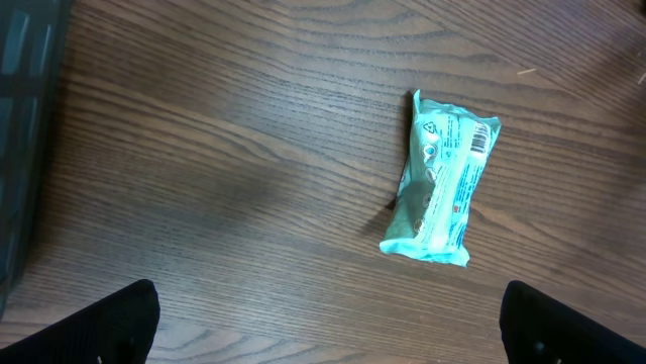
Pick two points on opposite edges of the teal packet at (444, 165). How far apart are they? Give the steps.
Actual span ~ 12.2 cm
Endpoints: (423, 260), (458, 107)
Span in the image = sqrt((458 - 423)**2 + (260 - 107)**2) = 157 px
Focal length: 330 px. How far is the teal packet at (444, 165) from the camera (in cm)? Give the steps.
Distance = focal length * actual span / span in the image = 330 * 12.2 / 157 = 25.6 cm
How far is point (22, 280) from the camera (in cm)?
22.1
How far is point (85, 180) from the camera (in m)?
0.217
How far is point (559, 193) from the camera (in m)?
0.313
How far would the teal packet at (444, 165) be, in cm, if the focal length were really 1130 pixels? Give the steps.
Distance = focal length * actual span / span in the image = 1130 * 12.2 / 157 = 87.8 cm
